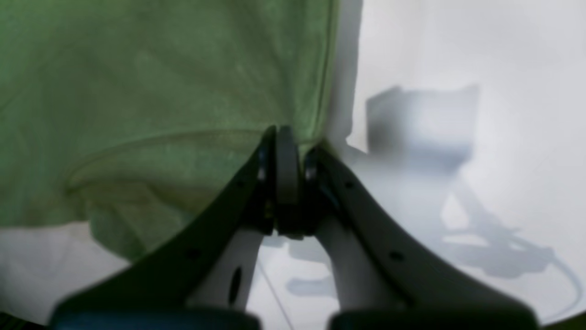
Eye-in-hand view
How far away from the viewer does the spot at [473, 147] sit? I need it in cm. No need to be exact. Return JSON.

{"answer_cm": 12}

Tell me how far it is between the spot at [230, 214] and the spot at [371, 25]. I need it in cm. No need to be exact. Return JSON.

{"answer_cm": 10}

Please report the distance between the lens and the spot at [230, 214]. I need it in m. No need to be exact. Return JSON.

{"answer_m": 0.07}

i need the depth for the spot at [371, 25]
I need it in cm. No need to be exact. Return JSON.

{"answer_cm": 11}

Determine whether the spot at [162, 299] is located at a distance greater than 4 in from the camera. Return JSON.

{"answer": false}

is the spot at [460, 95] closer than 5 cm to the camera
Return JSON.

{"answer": false}

